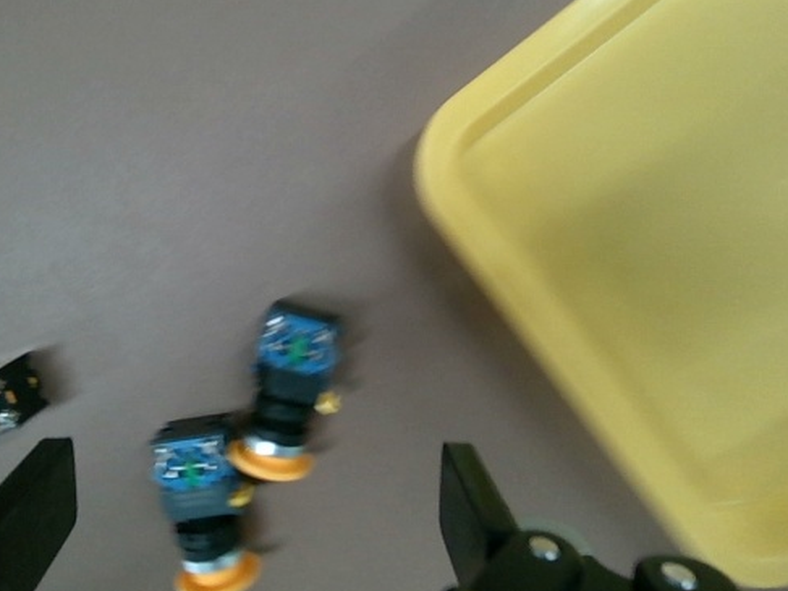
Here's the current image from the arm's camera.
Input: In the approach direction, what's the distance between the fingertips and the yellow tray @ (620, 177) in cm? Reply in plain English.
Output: Around 13.3 cm to go.
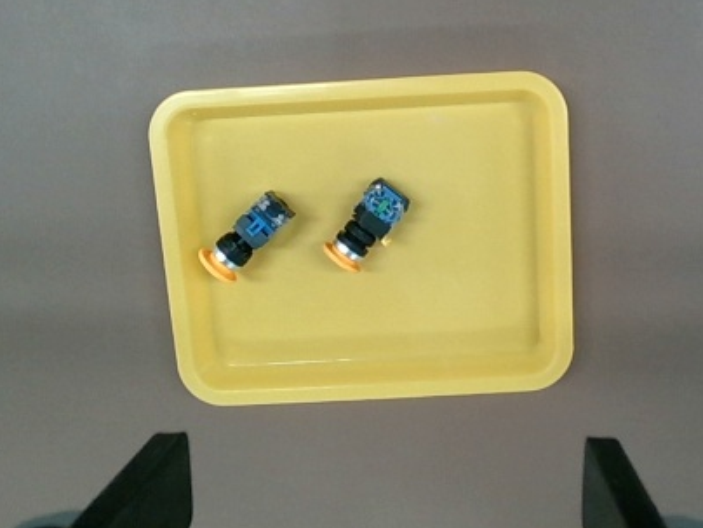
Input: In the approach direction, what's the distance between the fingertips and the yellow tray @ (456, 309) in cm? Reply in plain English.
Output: Around 41.5 cm to go.
